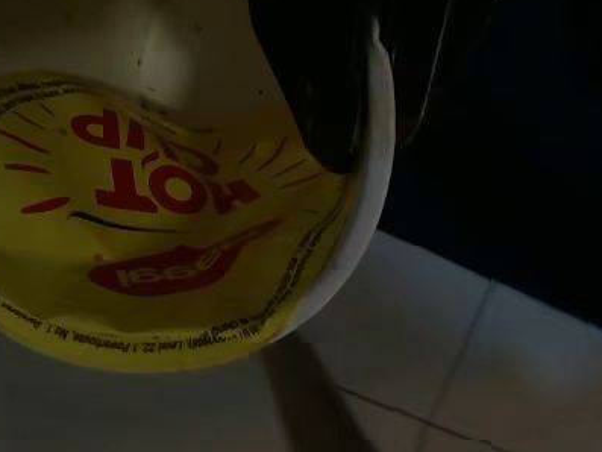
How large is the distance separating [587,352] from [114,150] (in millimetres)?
696

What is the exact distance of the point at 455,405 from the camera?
2.303 feet

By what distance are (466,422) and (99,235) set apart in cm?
66.7

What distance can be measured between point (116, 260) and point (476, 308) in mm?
623

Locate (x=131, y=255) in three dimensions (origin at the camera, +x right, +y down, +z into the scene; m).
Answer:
(-0.035, 0.006, 0.124)

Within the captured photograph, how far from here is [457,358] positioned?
0.696 meters

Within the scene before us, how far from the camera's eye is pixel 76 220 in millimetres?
122

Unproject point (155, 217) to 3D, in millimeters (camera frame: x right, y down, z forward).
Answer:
(-32, -2, 134)

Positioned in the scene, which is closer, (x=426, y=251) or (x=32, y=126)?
(x=32, y=126)

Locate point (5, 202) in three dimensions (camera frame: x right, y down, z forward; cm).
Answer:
(-5.6, -0.4, 11.4)

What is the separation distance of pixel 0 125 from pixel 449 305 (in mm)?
619

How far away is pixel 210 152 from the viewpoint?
15.9cm

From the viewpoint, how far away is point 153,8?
165mm

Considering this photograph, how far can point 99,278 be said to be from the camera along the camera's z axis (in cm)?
11.3

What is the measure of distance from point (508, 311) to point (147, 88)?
0.607 metres

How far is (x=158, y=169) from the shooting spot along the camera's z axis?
5.63 inches

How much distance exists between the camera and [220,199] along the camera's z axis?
0.474 ft

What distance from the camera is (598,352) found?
701 millimetres

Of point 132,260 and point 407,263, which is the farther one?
point 407,263

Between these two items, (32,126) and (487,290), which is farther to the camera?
(487,290)

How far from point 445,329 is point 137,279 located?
2.028 feet
